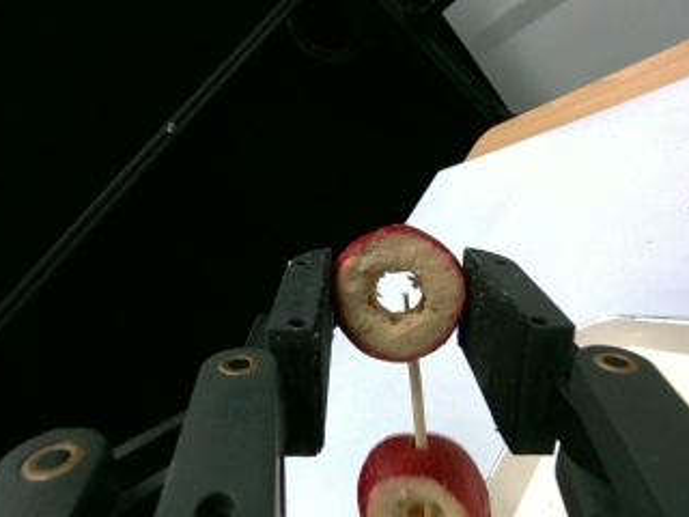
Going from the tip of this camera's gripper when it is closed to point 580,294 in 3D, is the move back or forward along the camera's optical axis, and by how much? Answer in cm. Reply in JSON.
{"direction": "forward", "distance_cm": 17.1}

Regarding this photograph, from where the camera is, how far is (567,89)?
60.68 inches

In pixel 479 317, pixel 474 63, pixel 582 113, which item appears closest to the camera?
pixel 479 317

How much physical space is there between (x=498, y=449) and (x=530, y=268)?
0.138m

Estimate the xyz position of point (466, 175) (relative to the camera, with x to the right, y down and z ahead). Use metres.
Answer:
(0.146, -0.099, 0.555)

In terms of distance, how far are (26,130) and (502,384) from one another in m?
1.268

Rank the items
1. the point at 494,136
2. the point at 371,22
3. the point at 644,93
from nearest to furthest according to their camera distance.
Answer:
the point at 644,93
the point at 494,136
the point at 371,22

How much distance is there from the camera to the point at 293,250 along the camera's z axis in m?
1.331

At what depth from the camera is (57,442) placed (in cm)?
5.6

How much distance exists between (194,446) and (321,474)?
0.362m

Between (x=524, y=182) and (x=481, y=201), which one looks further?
(x=481, y=201)

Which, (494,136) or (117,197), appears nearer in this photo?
(494,136)

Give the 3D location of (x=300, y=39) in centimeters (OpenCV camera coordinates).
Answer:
(-12.3, -61.7, 131.9)

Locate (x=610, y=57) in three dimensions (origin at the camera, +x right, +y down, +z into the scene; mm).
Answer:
(817, -618, 1403)

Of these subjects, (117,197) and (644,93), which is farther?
(117,197)

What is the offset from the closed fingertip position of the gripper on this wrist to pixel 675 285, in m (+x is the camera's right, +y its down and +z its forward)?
(0.158, 0.007, 0.122)

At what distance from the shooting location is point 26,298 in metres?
1.067

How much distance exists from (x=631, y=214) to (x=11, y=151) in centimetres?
121.2

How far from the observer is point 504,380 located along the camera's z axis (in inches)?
3.03

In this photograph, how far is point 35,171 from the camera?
107.1cm

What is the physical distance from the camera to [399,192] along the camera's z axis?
1467 millimetres

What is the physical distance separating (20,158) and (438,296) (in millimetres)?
1245

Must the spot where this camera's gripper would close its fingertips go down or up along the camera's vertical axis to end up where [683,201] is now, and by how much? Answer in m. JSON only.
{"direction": "up", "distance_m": 0.039}

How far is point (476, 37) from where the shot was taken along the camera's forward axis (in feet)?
5.233

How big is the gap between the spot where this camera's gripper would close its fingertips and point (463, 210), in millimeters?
405

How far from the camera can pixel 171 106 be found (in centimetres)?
118.6

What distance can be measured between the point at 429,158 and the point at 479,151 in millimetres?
939
